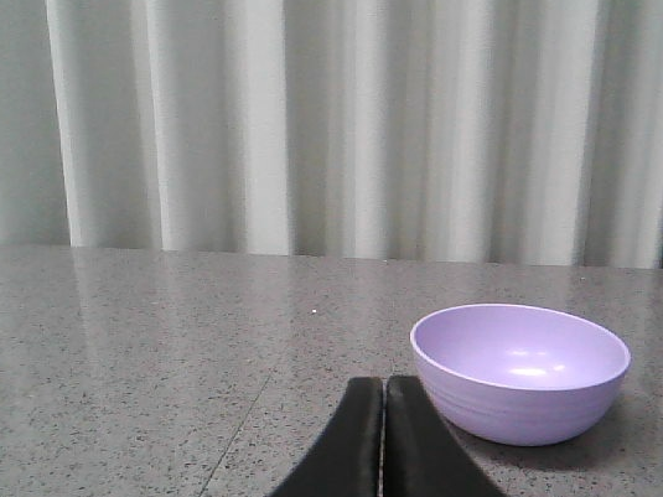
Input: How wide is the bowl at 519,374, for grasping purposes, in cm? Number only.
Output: 11.5
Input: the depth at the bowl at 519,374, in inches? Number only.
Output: 17.2
